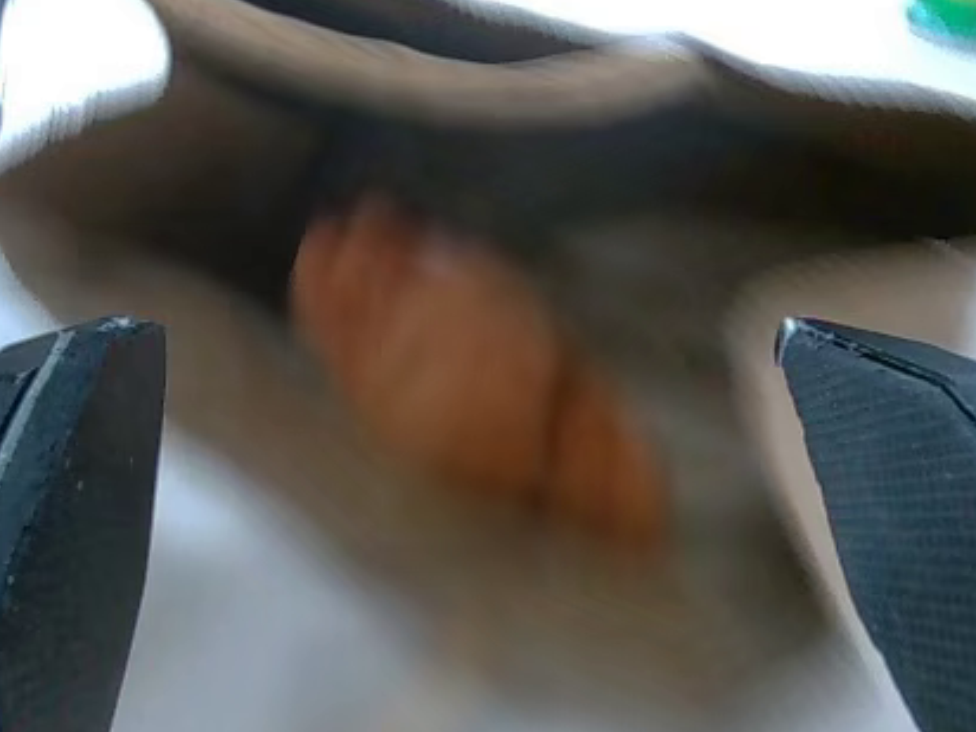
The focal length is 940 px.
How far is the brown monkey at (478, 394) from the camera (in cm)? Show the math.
Real size ≈ 8.7 cm
Endpoints: (334, 218), (593, 535)
Size in the image = √((593 − 334)² + (535 − 218)²) = 409 px
Depth = focal length × real size / size in the image = 940 × 8.7 / 409 = 20.0 cm
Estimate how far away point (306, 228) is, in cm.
21.6
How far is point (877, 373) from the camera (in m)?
0.08
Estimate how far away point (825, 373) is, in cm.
9.2
